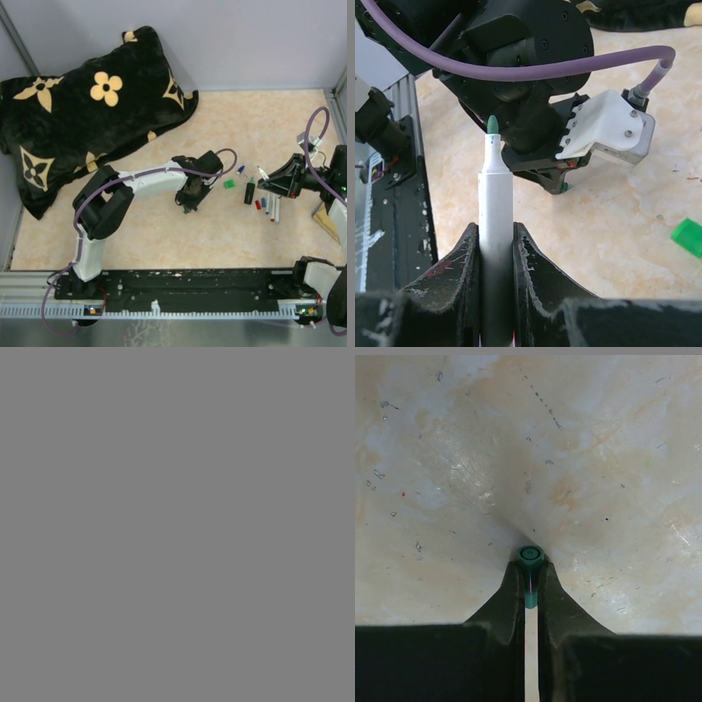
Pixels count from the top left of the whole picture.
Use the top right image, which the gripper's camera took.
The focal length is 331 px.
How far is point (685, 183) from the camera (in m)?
0.341
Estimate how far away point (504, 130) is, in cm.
28.9
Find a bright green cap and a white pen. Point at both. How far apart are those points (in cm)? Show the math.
Bright green cap: at (695, 236), depth ≈ 29.6 cm
White pen: at (495, 200), depth ≈ 11.4 cm
Gap in the image plane ≈ 17.8 cm
Depth gap = 29.6 − 11.4 = 18.2 cm
Total distance = √(gap in the image plane² + depth gap²) = √(17.8² + 18.2²) = 25.5 cm
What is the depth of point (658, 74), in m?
0.230
